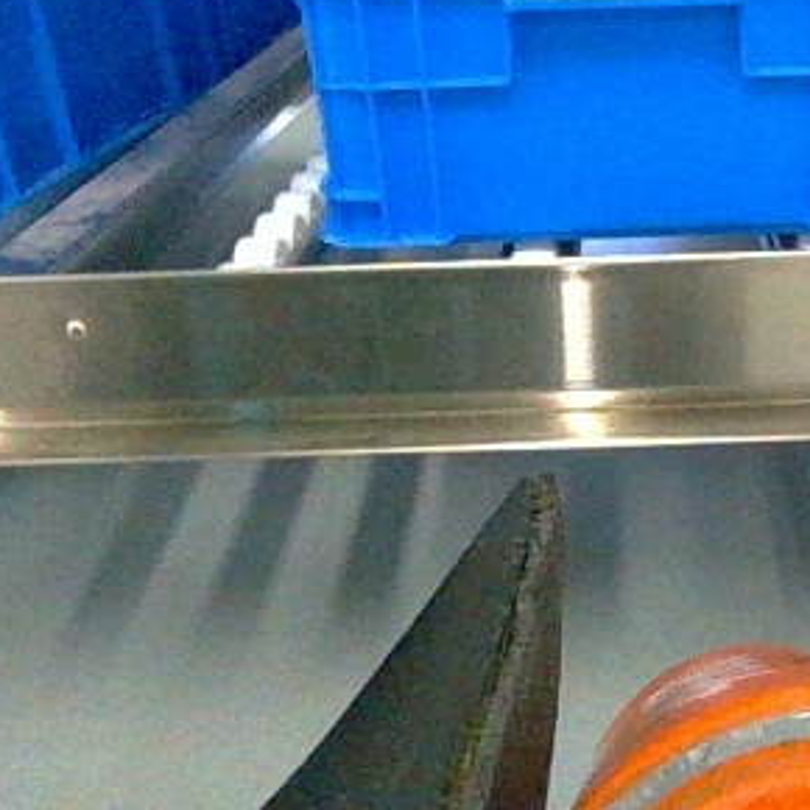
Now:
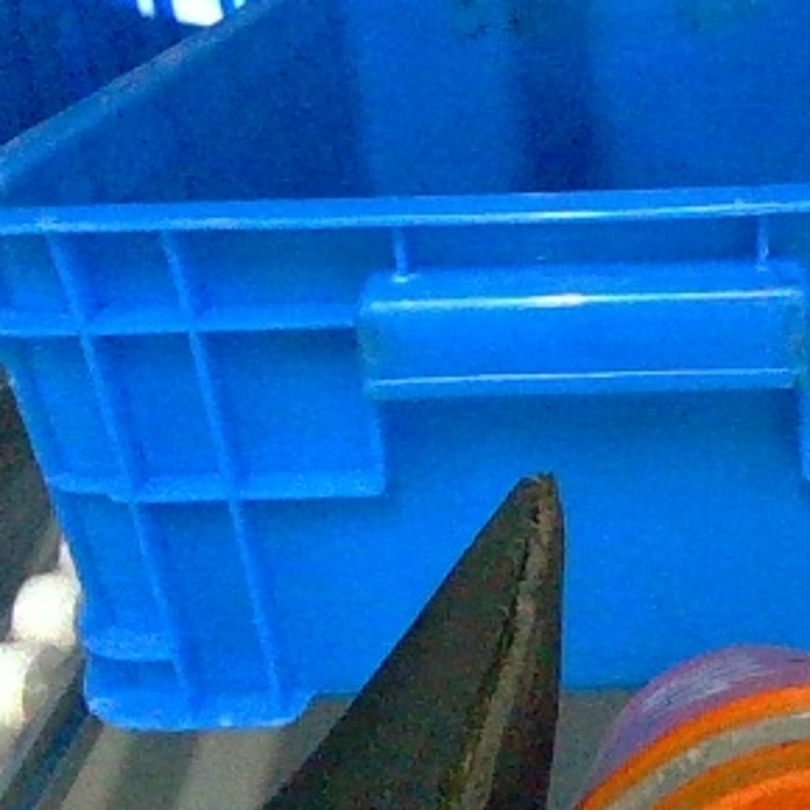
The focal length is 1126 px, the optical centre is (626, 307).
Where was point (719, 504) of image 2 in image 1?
[696, 93]
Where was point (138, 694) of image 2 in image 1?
[358, 225]
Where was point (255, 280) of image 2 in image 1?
out of view
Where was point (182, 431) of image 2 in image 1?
[400, 45]
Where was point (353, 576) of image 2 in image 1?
[488, 144]
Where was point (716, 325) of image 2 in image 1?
out of view
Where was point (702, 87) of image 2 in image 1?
out of view
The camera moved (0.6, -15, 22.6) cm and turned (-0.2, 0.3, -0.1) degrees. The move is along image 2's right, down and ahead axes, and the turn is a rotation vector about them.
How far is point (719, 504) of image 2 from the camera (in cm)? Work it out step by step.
In image 1: (696, 93)
Lens distortion: small
With the camera's turn undone = (696, 93) rotated by (0.2, -0.3, 0.1) degrees = (691, 89)
Shift in y = 89 - 504 = -415 px
Pixels from centre = 89 - 307 = -218 px
Depth = (focal length * move down - pixels from centre * move ahead) / shift = (1126 * (-15) - (-218) * 22.6) / (-415) = (-16890 - (-4926.8)) / (-415) = -11963.2 / (-415) = 28.8 cm
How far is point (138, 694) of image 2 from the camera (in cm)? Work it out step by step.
In image 1: (358, 225)
Lens distortion: small
With the camera's turn undone = (358, 225) rotated by (0.2, -0.3, 0.1) degrees = (352, 220)
Shift in y = 220 - 694 = -474 px
Pixels from centre = 220 - 307 = -87 px
Depth = (focal length * move down - pixels from centre * move ahead) / shift = (1126 * (-15) - (-87) * 22.6) / (-474) = (-16890 - (-1966.2)) / (-474) = -14923.8 / (-474) = 31.5 cm
